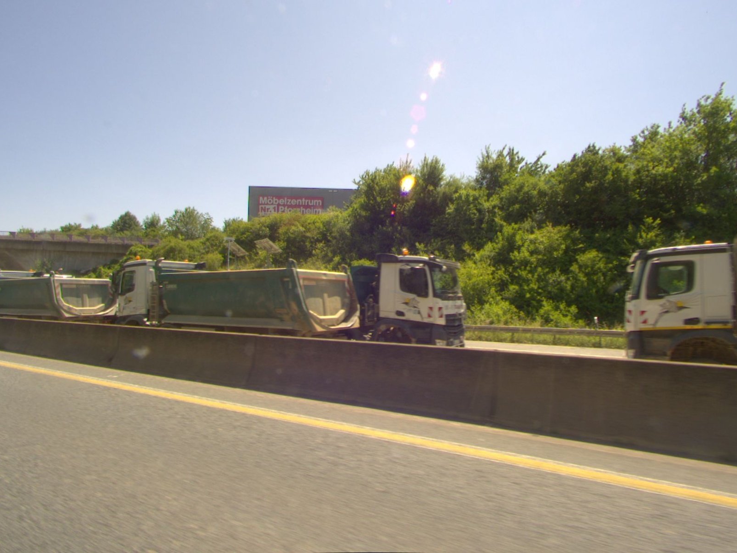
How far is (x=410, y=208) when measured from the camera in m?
39.4

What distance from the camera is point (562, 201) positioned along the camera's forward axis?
3093 cm

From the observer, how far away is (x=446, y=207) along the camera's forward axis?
38.4 m

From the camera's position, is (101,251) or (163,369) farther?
(101,251)

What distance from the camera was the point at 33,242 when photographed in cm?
5997

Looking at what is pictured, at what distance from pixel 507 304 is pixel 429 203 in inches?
583

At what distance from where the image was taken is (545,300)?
2597cm

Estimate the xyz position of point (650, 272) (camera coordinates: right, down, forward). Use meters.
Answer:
(6.32, -0.10, 10.14)

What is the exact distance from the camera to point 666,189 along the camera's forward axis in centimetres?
2774

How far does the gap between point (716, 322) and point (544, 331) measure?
12753 mm

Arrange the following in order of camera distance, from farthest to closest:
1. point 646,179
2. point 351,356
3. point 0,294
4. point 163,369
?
point 646,179
point 0,294
point 163,369
point 351,356

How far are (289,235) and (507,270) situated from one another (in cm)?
2667

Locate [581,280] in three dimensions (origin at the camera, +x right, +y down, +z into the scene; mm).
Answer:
(11900, 214, 25261)

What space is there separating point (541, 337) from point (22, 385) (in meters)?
20.7

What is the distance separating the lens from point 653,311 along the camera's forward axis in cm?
1011

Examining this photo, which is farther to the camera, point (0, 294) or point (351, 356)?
point (0, 294)

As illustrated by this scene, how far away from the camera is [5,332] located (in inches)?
495

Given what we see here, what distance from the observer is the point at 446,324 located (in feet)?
41.0

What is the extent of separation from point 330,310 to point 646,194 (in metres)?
25.6

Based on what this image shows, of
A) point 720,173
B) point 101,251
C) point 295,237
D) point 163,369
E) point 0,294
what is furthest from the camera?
point 101,251

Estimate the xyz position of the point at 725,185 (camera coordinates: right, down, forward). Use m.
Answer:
(22.40, -5.48, 28.44)

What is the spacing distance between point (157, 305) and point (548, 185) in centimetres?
2905

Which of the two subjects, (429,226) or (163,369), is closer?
(163,369)
